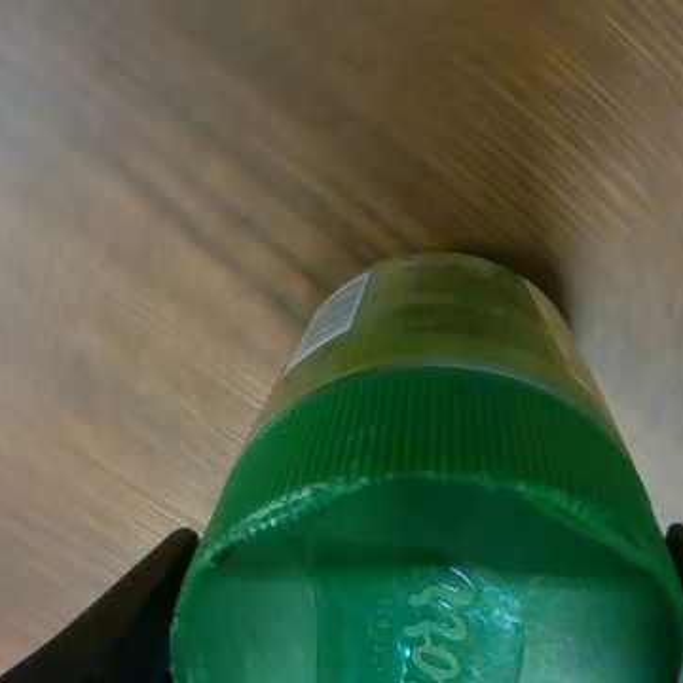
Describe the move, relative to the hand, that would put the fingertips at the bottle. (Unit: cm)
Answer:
0.2 cm to the right, then 2.5 cm up, then 2.4 cm back
